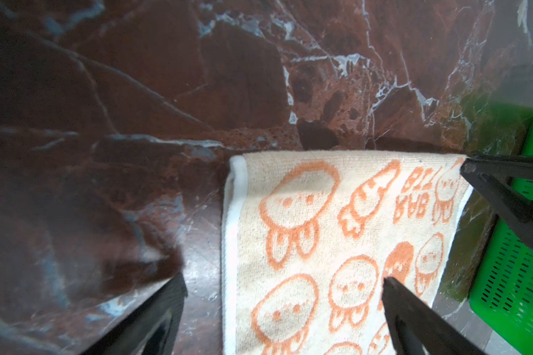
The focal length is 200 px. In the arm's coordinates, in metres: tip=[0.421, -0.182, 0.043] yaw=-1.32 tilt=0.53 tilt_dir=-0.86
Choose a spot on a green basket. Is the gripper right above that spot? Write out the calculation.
Green basket: at (522, 291)
Where the gripper would land: (259, 257)
Gap right in the image: about 0.349 m
Gap up in the image: about -0.135 m
Image right, in the arm's axes = (cos(yaw), sin(yaw)) = (cos(-1.32), sin(-1.32)) = (0.248, -0.969)
Image up, in the arm's axes = (-sin(yaw), cos(yaw)) = (0.969, 0.248)
Move = gap right * image right + gap up * image up = 0.349 * (0.248, -0.969) + (-0.135) * (0.969, 0.248) = (-0.044, -0.372) m
Goal = tip + move = (0.421, -0.182) + (-0.044, -0.372) = (0.377, -0.554) m
Distance to move = sqrt((-0.044)^2 + (-0.372)^2) = 0.375 m
Lined up (within 0.02 m)? 0.375 >= 0.02, so no
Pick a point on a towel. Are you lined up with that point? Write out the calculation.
Towel: at (335, 221)
Where the gripper would land: (259, 257)
Gap right in the image: about 0.056 m
Gap up in the image: about 0.008 m
Image right, in the arm's axes = (cos(yaw), sin(yaw)) = (cos(-1.32), sin(-1.32)) = (0.248, -0.969)
Image up, in the arm's axes = (-sin(yaw), cos(yaw)) = (0.969, 0.248)
Move = gap right * image right + gap up * image up = 0.056 * (0.248, -0.969) + 0.008 * (0.969, 0.248) = (0.022, -0.052) m
Goal = tip + move = (0.421, -0.182) + (0.022, -0.052) = (0.443, -0.234) m
Distance to move = sqrt(0.022^2 + (-0.052)^2) = 0.056 m
Lined up (within 0.02 m)? 0.056 >= 0.02, so no
